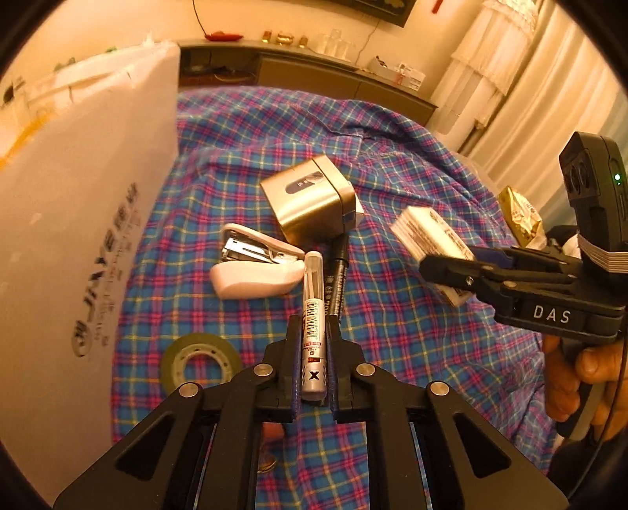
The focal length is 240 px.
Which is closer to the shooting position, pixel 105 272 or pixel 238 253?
pixel 105 272

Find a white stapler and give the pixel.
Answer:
[255,267]

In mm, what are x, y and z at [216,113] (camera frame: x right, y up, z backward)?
(-103, 161, -216)

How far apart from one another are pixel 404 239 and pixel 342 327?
75 mm

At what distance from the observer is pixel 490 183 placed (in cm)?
47.7

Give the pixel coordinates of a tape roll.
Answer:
(200, 363)

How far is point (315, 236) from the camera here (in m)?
0.168

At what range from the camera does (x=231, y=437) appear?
0.152 feet

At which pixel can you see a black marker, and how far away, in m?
[338, 275], 0.166 m

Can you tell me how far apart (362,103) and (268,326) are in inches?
12.54

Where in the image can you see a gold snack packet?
(520, 216)

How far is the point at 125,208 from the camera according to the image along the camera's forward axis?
0.111 m

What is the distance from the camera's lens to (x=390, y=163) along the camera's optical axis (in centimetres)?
31.4

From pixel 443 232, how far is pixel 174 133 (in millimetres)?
239

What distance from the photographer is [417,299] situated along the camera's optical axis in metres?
0.180

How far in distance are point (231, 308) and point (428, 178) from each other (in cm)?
30.2

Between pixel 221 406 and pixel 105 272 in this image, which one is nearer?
pixel 221 406

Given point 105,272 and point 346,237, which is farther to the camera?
point 346,237

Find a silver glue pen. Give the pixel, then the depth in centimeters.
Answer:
[313,326], 10.9 centimeters

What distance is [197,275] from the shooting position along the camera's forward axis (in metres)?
0.150

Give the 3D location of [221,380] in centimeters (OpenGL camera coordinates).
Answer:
(-5.1, -6.9, -12.0)

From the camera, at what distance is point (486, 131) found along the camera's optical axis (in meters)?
1.259

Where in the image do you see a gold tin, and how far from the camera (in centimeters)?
(310, 200), 14.7 centimeters
